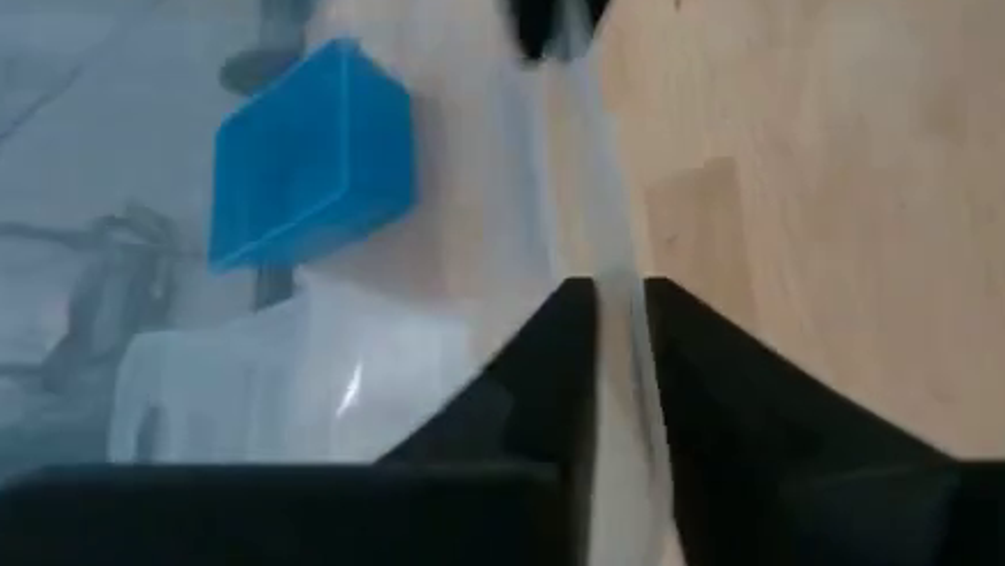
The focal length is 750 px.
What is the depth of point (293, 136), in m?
0.538
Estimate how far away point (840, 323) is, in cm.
28.7
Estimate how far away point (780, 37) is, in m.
0.334
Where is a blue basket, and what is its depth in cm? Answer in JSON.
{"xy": [313, 146], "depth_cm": 53.9}
